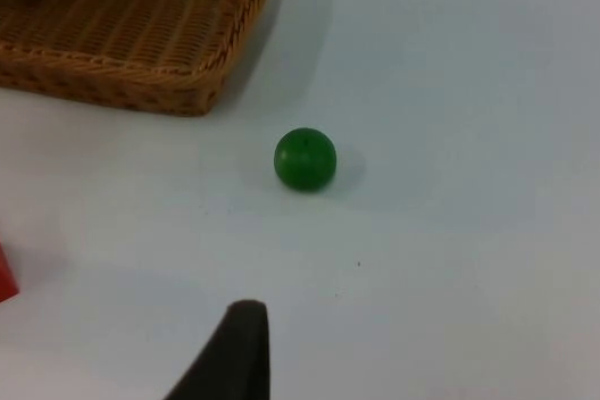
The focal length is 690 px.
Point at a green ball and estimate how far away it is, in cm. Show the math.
Location: (305, 156)
Edge pixels: (305, 128), (305, 190)
Span in the image = 190 - 128 = 62 px
Physical span ≈ 4.1 cm
Depth = focal length × physical span / span in the image = 690 × 4.1 / 62 = 45.6 cm
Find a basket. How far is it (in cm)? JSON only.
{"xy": [128, 11], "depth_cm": 60.3}
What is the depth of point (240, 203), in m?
0.47
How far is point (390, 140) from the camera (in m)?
0.51
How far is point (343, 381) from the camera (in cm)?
39.0
